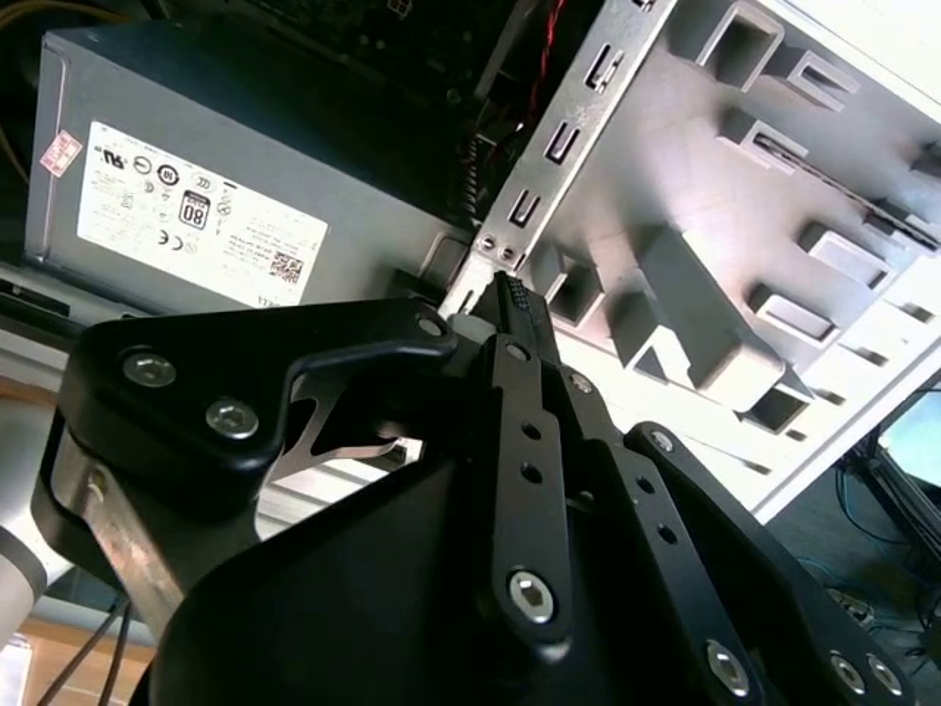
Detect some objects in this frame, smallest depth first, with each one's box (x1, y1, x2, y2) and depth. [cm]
gray metal power supply: [25, 18, 469, 312]; 18.6 cm
silver metal computer case: [4, 0, 941, 519]; 34.6 cm

